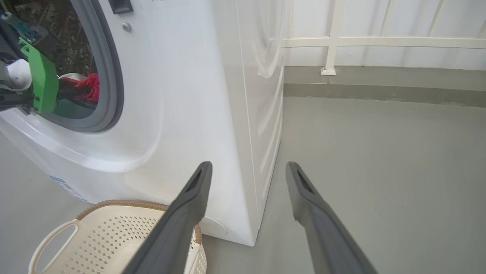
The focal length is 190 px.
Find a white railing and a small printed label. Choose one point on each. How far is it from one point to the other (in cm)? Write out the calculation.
White railing: pixel (333, 41), depth ≈ 77.4 cm
Small printed label: pixel (73, 192), depth ≈ 49.6 cm
Difference across the image ≈ 102.1 cm
Depth difference = 77.4 - 49.6 = 27.8 cm
Total distance = sqrt(difference across the image^2 + depth difference^2) = sqrt(102.1^2 + 27.8^2) = 105.8 cm
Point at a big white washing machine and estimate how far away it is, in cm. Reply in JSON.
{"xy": [188, 54], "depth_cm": 14.7}
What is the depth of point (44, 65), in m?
0.231
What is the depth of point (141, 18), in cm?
15.5
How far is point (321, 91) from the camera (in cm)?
85.7
